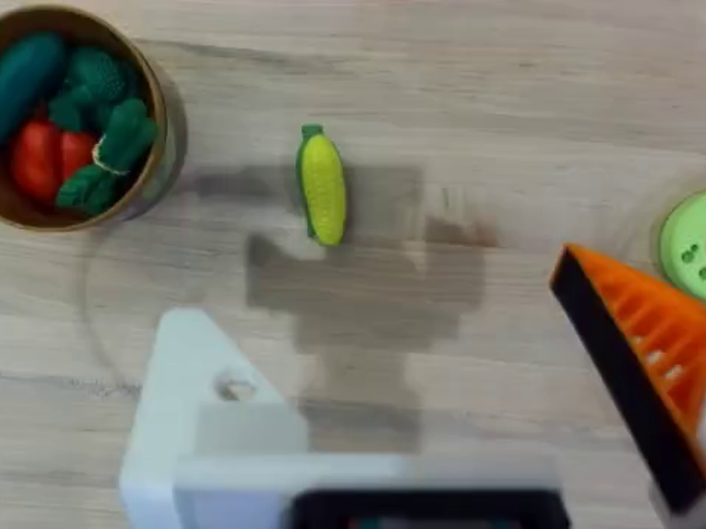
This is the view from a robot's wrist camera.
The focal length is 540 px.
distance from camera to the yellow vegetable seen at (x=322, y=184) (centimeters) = 40.7
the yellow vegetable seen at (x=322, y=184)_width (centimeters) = 3.5
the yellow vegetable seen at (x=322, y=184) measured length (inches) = 3.7
